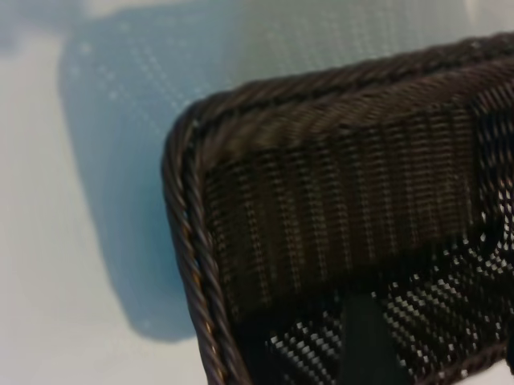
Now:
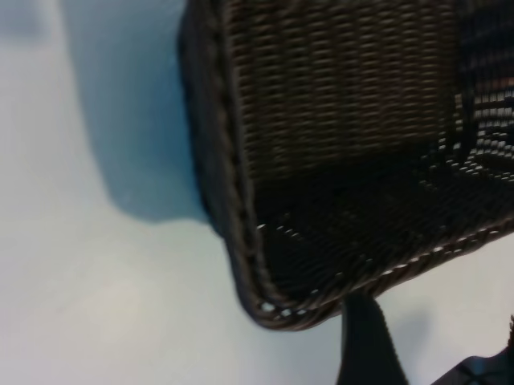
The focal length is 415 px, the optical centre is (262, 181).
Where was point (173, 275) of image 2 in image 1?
out of view
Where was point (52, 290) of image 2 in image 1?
out of view
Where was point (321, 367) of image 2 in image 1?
out of view
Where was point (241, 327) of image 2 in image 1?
out of view
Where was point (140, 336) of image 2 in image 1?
out of view
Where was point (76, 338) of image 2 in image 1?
out of view
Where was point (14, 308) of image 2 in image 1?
out of view
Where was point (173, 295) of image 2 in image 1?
out of view
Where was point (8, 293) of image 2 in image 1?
out of view
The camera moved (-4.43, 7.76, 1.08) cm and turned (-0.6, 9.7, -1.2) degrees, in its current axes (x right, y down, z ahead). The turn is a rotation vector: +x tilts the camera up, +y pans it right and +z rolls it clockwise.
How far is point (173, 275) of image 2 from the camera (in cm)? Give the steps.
Same point in image 1: out of view, so can't triangulate
Depth ≈ 24.0 cm
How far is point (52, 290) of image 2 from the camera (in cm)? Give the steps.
Same point in image 1: out of view, so can't triangulate
Depth ≈ 21.3 cm
